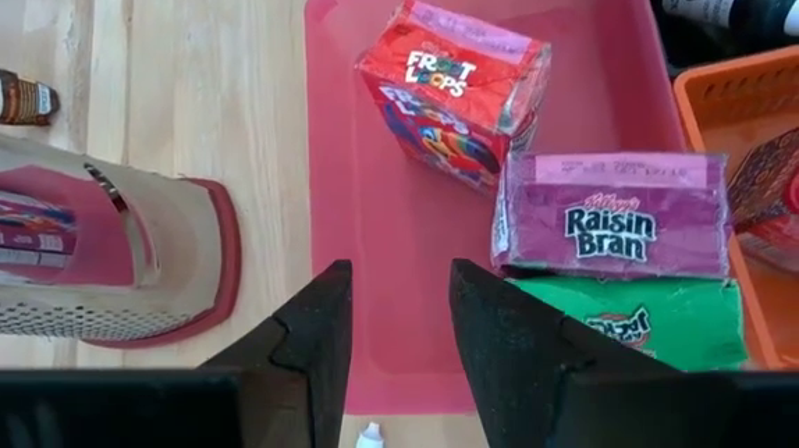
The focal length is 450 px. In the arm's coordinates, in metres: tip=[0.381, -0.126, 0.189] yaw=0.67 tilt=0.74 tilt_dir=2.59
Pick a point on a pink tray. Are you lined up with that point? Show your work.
Pink tray: at (368, 323)
Spot straight below the gripper: (464, 322)
Offset right in the picture ≈ -0.062 m
Offset up in the picture ≈ 0.001 m
Picture right, in the arm's axes = (cos(yaw), sin(yaw)) = (cos(0.67), sin(0.67)) = (0.784, 0.621)
Picture up, in the arm's axes = (-sin(yaw), cos(yaw)) = (-0.621, 0.784)
Move = offset right × picture right + offset up × picture up = -0.062 × (0.784, 0.621) + 0.001 × (-0.621, 0.784) = (-0.049, -0.038) m
New position = tip + move = (0.381, -0.126) + (-0.049, -0.038) = (0.332, -0.164) m
Length of the move = √((-0.049)² + (-0.038)²) = 0.062 m
Lined up (within 0.02 m)? 0.062 ≥ 0.02, so no
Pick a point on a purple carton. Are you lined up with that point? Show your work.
Purple carton: at (611, 212)
Spot straight below the gripper: (464, 322)
Offset right in the picture ≈ 0.062 m
Offset up in the picture ≈ 0.029 m
Picture right, in the arm's axes = (cos(yaw), sin(yaw)) = (cos(0.67), sin(0.67)) = (0.784, 0.621)
Picture up, in the arm's axes = (-sin(yaw), cos(yaw)) = (-0.621, 0.784)
Move = offset right × picture right + offset up × picture up = 0.062 × (0.784, 0.621) + 0.029 × (-0.621, 0.784) = (0.031, 0.061) m
New position = tip + move = (0.381, -0.126) + (0.031, 0.061) = (0.412, -0.065) m
Length of the move = √(0.031² + 0.061²) = 0.068 m
Lined up (within 0.02 m)? 0.068 ≥ 0.02, so no
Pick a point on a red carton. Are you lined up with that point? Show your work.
Red carton: at (455, 86)
Spot straight below the gripper: (464, 322)
Offset right in the picture ≈ 0.012 m
Offset up in the picture ≈ 0.090 m
Picture right, in the arm's axes = (cos(yaw), sin(yaw)) = (cos(0.67), sin(0.67)) = (0.784, 0.621)
Picture up, in the arm's axes = (-sin(yaw), cos(yaw)) = (-0.621, 0.784)
Move = offset right × picture right + offset up × picture up = 0.012 × (0.784, 0.621) + 0.090 × (-0.621, 0.784) = (-0.046, 0.078) m
New position = tip + move = (0.381, -0.126) + (-0.046, 0.078) = (0.335, -0.048) m
Length of the move = √((-0.046)² + 0.078²) = 0.091 m
Lined up (within 0.02 m)? 0.091 ≥ 0.02, so no
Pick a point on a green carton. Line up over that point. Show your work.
Green carton: at (632, 322)
Spot straight below the gripper: (464, 322)
Offset right in the picture ≈ 0.064 m
Offset up in the picture ≈ -0.008 m
Picture right, in the arm's axes = (cos(yaw), sin(yaw)) = (cos(0.67), sin(0.67)) = (0.784, 0.621)
Picture up, in the arm's axes = (-sin(yaw), cos(yaw)) = (-0.621, 0.784)
Move = offset right × picture right + offset up × picture up = 0.064 × (0.784, 0.621) + (-0.008) × (-0.621, 0.784) = (0.055, 0.033) m
New position = tip + move = (0.381, -0.126) + (0.055, 0.033) = (0.436, -0.093) m
Length of the move = √(0.055² + 0.033²) = 0.064 m
Lined up before the move (within 0.02 m)? 0.064 ≥ 0.02, so no
